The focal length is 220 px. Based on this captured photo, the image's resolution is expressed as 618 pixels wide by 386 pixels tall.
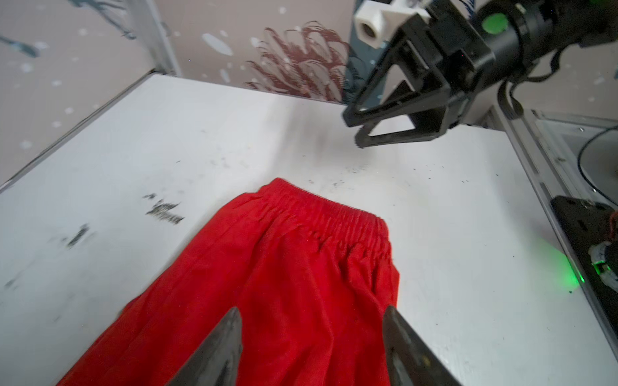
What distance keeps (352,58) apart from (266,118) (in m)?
0.208

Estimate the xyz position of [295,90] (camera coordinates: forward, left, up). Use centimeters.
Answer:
(51.3, 3.1, 22.2)

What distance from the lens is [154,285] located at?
0.209m

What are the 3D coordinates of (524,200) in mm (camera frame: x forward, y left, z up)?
(310, -301, -10)

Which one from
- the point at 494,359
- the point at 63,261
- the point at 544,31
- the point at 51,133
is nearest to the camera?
the point at 544,31

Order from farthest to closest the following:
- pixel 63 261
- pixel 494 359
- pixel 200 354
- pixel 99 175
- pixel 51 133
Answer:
1. pixel 51 133
2. pixel 99 175
3. pixel 63 261
4. pixel 494 359
5. pixel 200 354

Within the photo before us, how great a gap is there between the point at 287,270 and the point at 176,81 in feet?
1.493

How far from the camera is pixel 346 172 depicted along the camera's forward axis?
33.0 centimetres

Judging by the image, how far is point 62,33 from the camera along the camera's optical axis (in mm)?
355

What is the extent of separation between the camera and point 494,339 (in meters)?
0.213

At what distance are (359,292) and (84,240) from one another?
30.8 cm

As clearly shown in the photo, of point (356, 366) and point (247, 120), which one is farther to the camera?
point (247, 120)

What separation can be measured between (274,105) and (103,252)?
321 mm

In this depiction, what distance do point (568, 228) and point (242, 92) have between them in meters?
0.537

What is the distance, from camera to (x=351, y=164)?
0.339 m

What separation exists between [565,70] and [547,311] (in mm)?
415

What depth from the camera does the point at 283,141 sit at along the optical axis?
36.3cm

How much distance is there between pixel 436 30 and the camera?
0.159 m

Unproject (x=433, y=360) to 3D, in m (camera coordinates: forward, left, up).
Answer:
(0.067, -0.037, -0.046)

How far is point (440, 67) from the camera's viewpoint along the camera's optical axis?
161 mm

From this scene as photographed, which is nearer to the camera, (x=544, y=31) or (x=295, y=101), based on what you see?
(x=544, y=31)

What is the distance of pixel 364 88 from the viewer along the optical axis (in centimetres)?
19.1

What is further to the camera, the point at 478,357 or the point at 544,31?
the point at 478,357
